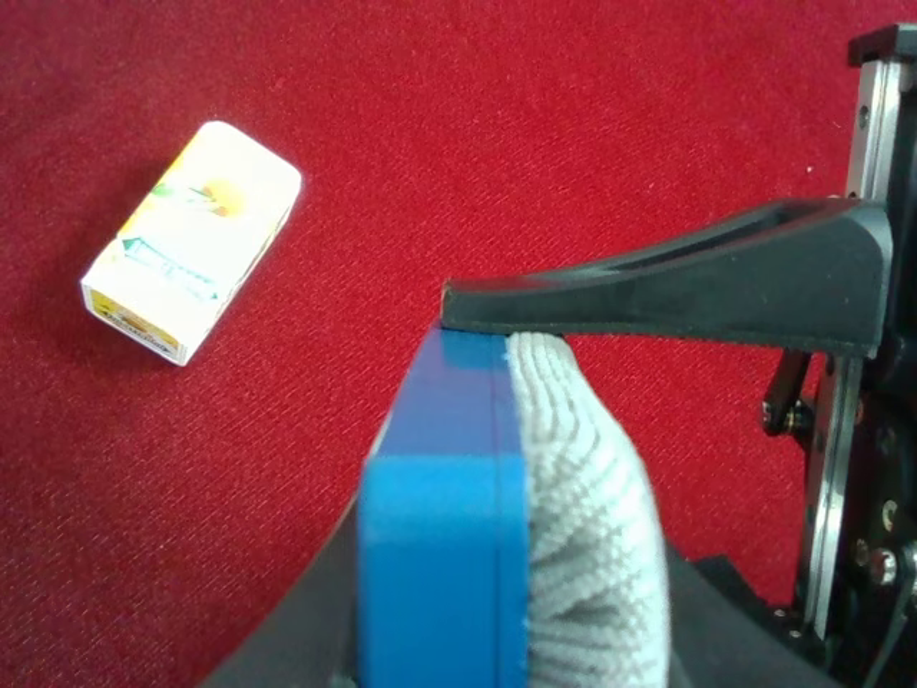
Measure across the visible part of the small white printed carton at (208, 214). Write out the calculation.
Physical size ≈ 8.6 cm
Endpoints: (125, 334), (259, 142)
Apparent size = √((259 − 125)² + (334 − 142)²) = 234 px
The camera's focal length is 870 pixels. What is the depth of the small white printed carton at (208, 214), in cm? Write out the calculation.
Depth = focal length × physical size ÷ apparent size = 870 × 8.6 ÷ 234 = 32.0 cm
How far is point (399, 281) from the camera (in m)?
0.379
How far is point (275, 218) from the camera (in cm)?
32.5
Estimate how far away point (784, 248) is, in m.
0.138
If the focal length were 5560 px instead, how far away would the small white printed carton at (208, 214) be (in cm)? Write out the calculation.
Depth = focal length × physical size ÷ apparent size = 5560 × 8.6 ÷ 234 = 204.3 cm
